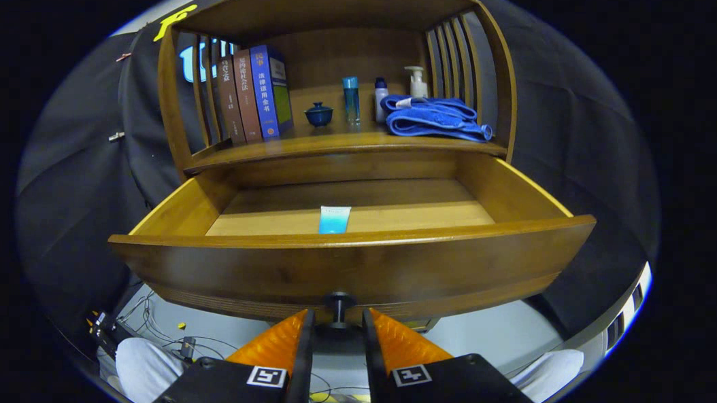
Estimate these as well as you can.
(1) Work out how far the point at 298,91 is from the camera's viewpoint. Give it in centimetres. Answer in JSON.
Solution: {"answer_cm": 54.5}
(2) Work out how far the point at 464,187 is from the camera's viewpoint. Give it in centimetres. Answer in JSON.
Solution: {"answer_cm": 42.1}
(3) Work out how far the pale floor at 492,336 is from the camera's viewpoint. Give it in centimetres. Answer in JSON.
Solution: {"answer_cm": 60.9}
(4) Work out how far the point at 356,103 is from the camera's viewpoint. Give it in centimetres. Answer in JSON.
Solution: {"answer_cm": 50.0}
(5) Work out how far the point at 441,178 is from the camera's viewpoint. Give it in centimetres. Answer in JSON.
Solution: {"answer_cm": 45.7}
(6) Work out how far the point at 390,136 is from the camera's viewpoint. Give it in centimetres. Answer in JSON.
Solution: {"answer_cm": 35.3}
